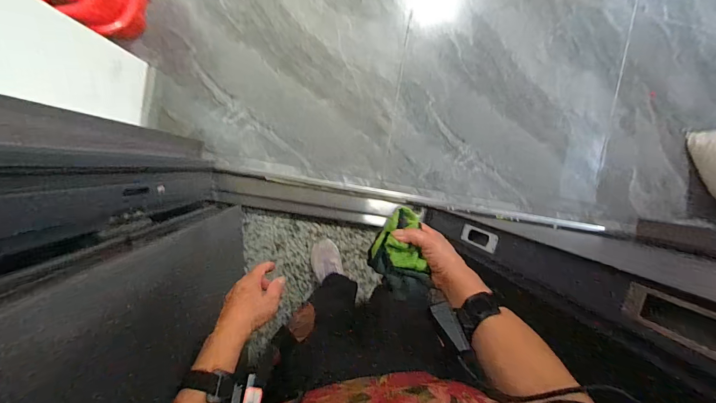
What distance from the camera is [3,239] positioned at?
1.407 feet

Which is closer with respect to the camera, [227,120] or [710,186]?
[227,120]

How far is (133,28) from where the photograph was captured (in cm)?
102.1

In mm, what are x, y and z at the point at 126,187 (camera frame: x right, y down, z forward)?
(-439, -27, 678)

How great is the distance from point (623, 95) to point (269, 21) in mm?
1265

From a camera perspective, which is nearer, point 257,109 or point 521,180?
point 257,109

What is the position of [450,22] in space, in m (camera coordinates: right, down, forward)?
(0.307, -0.598, 1.194)

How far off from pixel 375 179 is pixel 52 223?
877mm

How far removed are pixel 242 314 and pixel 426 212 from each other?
866 mm

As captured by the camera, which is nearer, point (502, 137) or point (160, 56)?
point (160, 56)

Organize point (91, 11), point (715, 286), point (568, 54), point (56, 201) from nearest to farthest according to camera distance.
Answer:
point (56, 201) < point (91, 11) < point (715, 286) < point (568, 54)

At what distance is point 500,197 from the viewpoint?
4.201 feet

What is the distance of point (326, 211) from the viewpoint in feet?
4.02

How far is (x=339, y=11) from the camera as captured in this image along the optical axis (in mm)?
1155

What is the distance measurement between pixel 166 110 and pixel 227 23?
0.33 m

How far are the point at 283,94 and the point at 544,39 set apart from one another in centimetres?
90.9

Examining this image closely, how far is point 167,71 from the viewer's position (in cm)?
112.3

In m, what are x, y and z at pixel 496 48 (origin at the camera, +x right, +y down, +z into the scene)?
(0.471, -0.520, 1.221)

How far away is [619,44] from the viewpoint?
1.25 metres

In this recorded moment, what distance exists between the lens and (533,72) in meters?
1.25

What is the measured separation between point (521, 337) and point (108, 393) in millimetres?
545

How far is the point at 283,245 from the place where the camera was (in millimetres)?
1221

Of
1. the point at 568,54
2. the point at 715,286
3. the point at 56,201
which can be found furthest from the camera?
the point at 568,54
